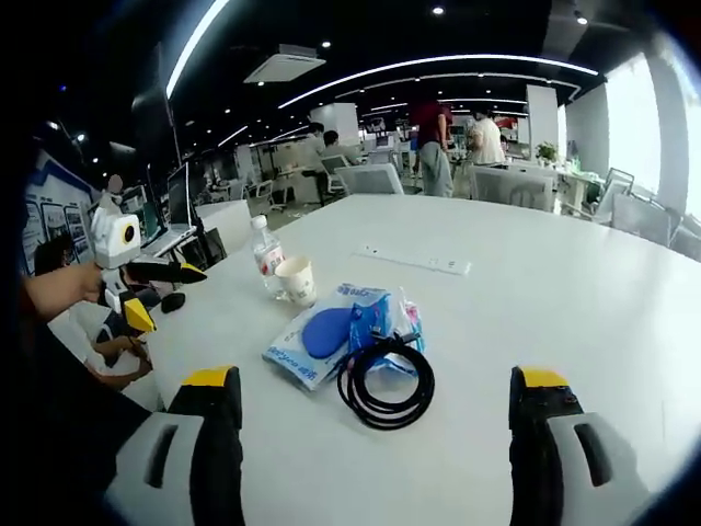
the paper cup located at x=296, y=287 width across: 2.4 inches
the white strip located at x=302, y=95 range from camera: 158.5 inches
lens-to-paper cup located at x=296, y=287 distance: 16.1 inches
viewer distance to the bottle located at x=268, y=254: 16.6 inches
